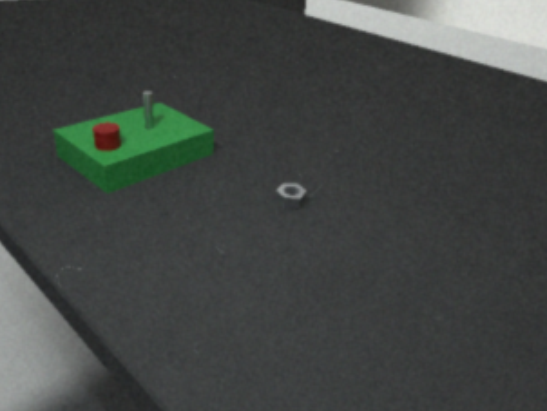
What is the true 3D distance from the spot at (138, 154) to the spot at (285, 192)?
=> About 148 mm
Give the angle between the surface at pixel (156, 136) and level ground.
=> About 2°
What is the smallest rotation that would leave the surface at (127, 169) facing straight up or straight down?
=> About 89°
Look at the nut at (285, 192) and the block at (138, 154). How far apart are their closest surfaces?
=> About 112 mm
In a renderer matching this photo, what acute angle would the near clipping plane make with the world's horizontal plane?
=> About 57°
